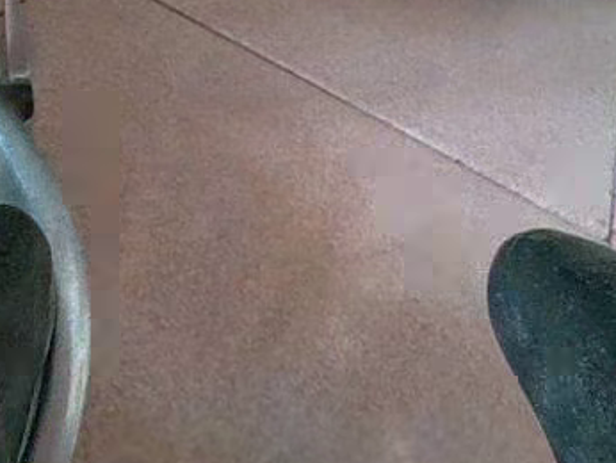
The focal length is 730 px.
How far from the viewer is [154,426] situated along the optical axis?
0.137 metres

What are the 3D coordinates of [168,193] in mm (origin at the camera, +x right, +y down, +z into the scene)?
(-35, -10, 177)

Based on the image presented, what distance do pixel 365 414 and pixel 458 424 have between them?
0.073 feet

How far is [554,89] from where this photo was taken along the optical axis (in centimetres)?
27.6

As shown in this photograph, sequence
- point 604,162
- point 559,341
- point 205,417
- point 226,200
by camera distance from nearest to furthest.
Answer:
point 559,341 < point 205,417 < point 226,200 < point 604,162

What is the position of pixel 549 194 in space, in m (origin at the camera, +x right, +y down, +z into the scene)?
(0.075, -0.011, 0.232)

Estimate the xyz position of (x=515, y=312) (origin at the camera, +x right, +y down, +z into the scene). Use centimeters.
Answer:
(2.8, 1.1, 10.0)

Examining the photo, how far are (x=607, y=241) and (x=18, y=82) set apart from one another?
0.577 feet

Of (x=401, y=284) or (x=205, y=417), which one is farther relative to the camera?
(x=401, y=284)

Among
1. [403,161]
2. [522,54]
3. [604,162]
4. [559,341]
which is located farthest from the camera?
[522,54]

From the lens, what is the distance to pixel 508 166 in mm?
235

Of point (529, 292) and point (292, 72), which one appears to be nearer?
point (529, 292)

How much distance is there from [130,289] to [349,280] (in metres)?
0.055

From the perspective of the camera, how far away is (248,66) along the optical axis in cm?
22.1

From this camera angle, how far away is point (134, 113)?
19.1cm

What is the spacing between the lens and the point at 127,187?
173 mm

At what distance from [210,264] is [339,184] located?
0.051m

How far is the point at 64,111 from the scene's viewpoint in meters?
0.183

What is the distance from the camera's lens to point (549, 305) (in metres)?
0.091

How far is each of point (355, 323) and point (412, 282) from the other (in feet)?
0.076

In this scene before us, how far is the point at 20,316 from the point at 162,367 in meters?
0.065

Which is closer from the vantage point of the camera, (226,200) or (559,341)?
(559,341)

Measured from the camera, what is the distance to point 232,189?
186mm
